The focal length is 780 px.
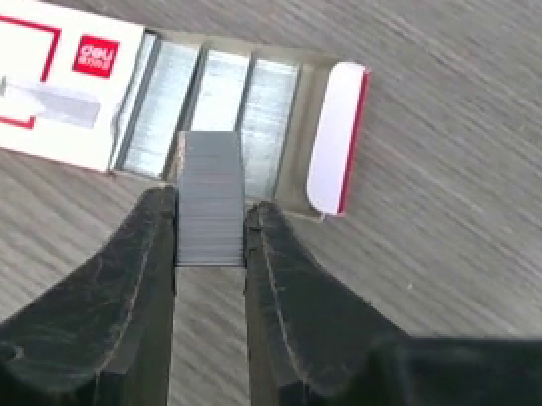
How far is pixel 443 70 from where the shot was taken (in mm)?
203

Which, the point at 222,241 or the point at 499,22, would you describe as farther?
the point at 499,22

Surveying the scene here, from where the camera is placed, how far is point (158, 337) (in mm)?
99

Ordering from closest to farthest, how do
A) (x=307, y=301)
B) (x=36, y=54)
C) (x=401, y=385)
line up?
(x=401, y=385)
(x=307, y=301)
(x=36, y=54)

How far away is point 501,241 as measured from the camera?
201mm

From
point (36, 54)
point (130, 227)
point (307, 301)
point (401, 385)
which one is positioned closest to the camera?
point (401, 385)

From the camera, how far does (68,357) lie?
76 mm

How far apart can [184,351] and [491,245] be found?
0.081 meters

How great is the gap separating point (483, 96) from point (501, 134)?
0.011 m

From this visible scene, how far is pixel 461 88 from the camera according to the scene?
7.97 inches

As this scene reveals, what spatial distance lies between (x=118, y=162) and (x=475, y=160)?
0.090 meters

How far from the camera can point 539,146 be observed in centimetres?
20.2

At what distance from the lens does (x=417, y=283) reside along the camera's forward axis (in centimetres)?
20.0

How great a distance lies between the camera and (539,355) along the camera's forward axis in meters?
0.036

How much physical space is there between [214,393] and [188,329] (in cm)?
1.7

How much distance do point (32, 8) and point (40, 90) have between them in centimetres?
2.1

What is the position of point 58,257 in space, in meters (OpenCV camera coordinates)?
(-0.054, 0.014, 0.198)

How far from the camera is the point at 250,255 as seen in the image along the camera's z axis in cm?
11.5

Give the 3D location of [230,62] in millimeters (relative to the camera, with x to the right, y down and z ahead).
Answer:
(-10, -36, 197)

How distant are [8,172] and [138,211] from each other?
7.8 centimetres

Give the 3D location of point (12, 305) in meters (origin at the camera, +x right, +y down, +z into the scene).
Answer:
(-0.065, 0.026, 0.197)
